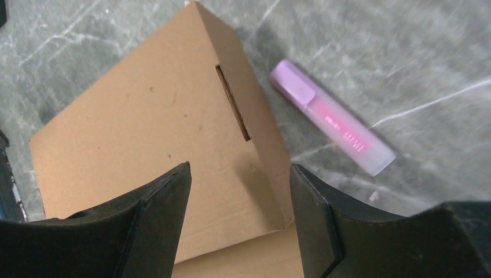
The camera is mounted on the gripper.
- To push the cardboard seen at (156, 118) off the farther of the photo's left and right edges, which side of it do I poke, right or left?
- Left.
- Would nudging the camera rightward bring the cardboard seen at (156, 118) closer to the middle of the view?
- No.
